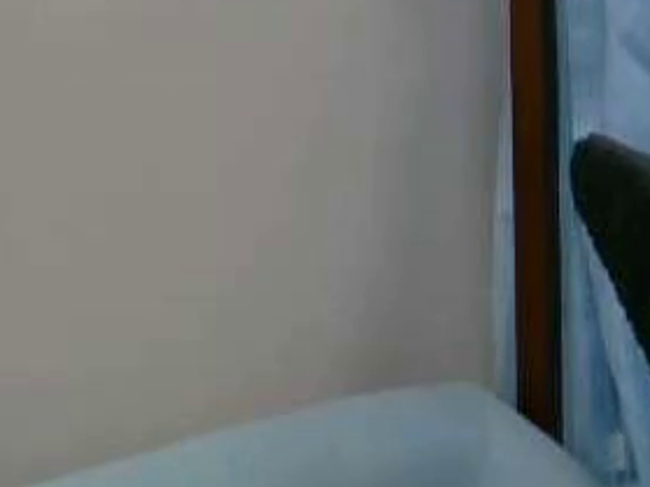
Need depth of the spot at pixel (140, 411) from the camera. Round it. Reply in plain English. The range from the camera to the spot at pixel (140, 411) is 66 cm.
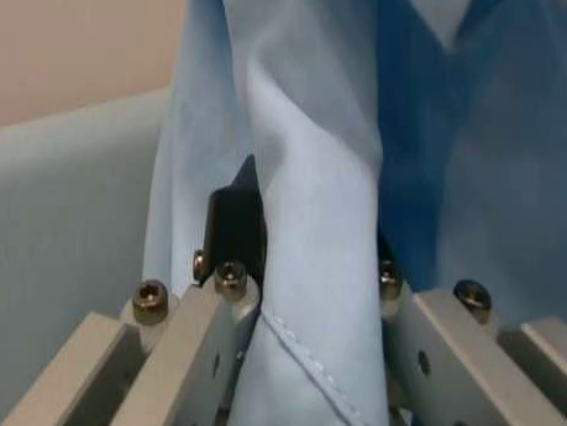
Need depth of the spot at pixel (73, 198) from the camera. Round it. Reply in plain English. The range from the camera to the spot at pixel (73, 198) is 54 cm.
